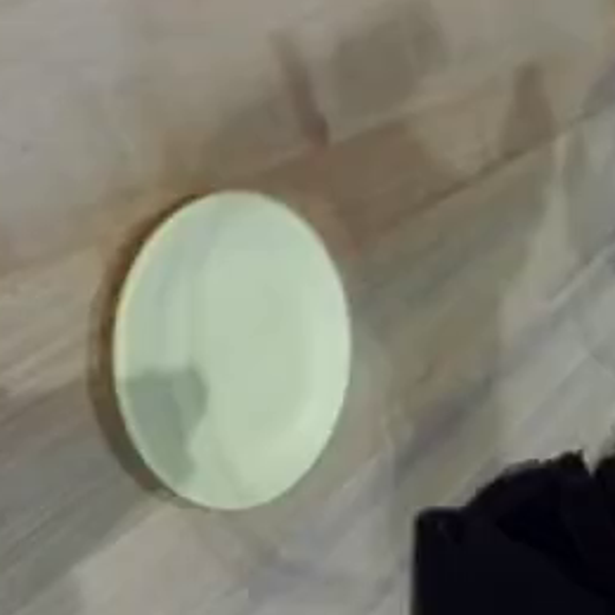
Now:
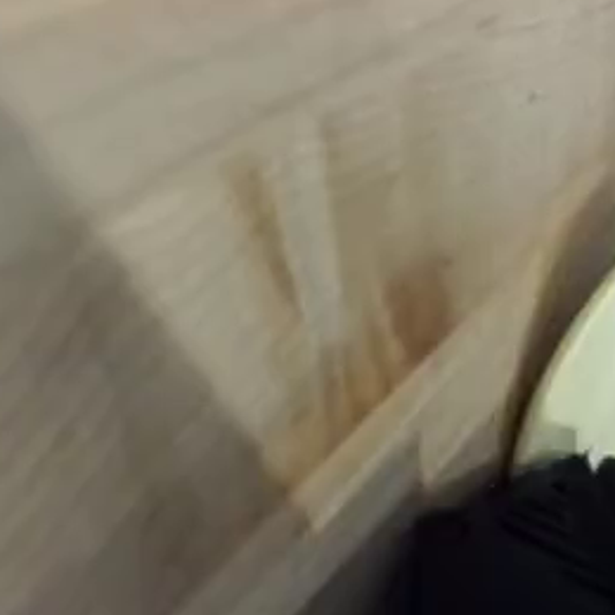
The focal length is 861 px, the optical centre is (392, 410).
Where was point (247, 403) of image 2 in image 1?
out of view
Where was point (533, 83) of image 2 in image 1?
[23, 139]
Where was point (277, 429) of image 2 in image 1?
out of view
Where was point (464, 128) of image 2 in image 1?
out of view
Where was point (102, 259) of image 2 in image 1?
out of view
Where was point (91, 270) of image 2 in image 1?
out of view
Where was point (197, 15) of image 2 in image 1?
out of view
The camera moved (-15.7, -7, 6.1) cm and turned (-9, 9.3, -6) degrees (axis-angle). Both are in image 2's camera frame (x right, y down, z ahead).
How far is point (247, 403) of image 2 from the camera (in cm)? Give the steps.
Same point in image 1: out of view, so can't triangulate
Depth by eye ≈ 10.0 cm
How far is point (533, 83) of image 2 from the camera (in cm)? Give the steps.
Same point in image 1: (23, 139)
Lens distortion: small
With the camera's turn undone = (23, 139) rotated by (9, -9.3, 6) degrees = (-148, -105)
Shift in x = -148 − 533 = -681 px
Pixels from centre = -148 − 392 = -540 px
Depth = (focal length × move right − pixels from centre × move ahead) ÷ shift = (861 × (-15.7) − (-540) × 6.1) ÷ (-681) = (-13517.7 − (-3294)) ÷ (-681) = -10223.7 ÷ (-681) = 15.0 cm
